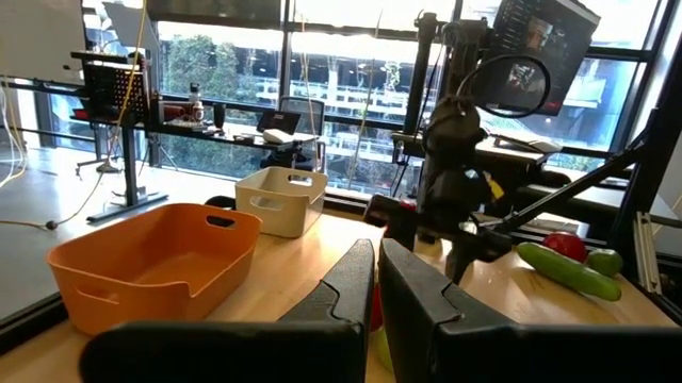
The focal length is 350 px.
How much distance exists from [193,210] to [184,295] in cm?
20.8

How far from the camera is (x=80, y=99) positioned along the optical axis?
2.42 m

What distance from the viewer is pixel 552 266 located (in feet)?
1.82

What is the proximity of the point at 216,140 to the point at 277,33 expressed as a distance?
1303mm

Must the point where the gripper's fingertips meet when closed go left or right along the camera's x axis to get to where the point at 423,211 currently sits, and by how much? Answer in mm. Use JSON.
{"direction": "right", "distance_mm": 87}

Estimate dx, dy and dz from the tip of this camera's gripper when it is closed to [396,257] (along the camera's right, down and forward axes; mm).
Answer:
(3, -3, -21)

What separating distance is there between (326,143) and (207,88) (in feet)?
4.11

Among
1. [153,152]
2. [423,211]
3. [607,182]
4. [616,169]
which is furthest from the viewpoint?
[153,152]

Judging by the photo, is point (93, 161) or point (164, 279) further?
point (93, 161)

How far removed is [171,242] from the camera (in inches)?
18.51

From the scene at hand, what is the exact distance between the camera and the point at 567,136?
113.03 inches

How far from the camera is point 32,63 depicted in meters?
3.43

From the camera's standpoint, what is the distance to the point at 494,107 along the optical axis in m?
1.09

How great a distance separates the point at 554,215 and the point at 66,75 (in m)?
4.38

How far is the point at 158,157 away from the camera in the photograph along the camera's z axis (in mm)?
3584

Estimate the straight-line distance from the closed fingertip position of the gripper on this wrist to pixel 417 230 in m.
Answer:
0.33

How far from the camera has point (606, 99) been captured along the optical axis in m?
2.75

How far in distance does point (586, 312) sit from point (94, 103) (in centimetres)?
289.0

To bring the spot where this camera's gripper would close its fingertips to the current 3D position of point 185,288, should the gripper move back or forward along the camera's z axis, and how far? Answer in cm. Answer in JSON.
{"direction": "forward", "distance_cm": 19.0}

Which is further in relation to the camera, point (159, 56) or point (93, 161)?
point (93, 161)

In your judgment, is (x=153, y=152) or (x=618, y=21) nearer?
(x=618, y=21)

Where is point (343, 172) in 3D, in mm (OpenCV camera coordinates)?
(-3, -216, 3269)

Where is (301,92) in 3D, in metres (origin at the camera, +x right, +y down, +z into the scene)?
(-0.387, -0.936, 3.110)

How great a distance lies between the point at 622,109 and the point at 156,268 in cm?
347.3

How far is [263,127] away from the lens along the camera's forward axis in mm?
2666

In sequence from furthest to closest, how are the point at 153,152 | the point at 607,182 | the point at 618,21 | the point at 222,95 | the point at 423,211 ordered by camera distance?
1. the point at 153,152
2. the point at 222,95
3. the point at 618,21
4. the point at 607,182
5. the point at 423,211

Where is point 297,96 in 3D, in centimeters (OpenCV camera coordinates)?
(-41.6, -89.9, 311.5)
